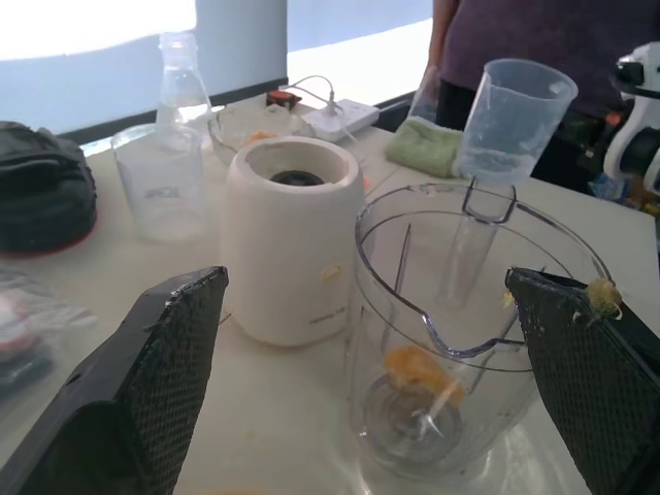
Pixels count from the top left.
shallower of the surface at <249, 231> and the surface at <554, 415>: surface at <554, 415>
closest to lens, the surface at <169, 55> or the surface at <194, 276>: surface at <194, 276>
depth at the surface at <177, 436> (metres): 0.070
